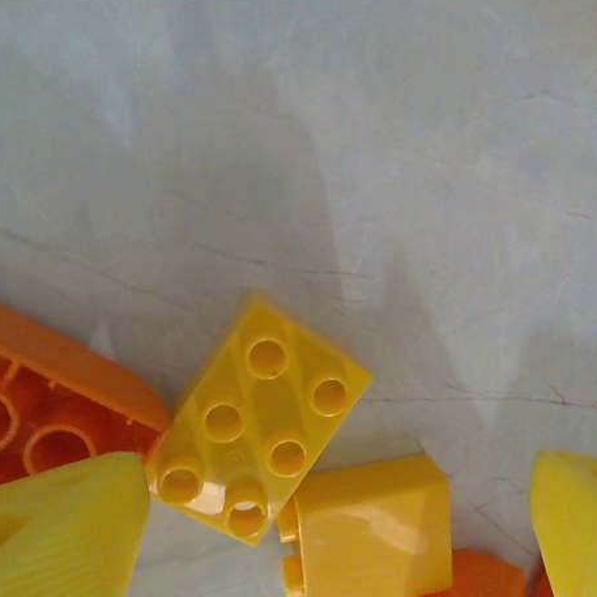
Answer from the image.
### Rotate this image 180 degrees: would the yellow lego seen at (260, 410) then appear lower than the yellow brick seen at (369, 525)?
Yes

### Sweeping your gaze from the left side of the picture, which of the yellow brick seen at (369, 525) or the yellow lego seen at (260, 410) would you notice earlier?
The yellow lego

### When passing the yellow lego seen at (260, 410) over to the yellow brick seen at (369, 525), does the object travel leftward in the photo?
No

